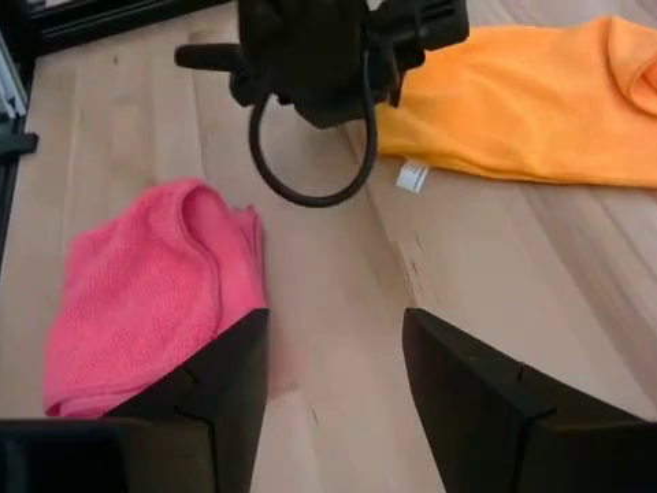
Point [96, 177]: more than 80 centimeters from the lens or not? no
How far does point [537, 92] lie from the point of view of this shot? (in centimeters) About 40.8 centimeters from the camera.
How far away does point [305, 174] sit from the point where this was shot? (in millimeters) 401 millimeters.
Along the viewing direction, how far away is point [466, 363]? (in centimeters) Point [466, 363] sits about 7.7 centimeters away.
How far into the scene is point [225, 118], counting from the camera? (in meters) It's roughly 0.451 meters from the lens.
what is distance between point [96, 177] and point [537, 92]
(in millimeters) Roughly 425 millimeters in a straight line.
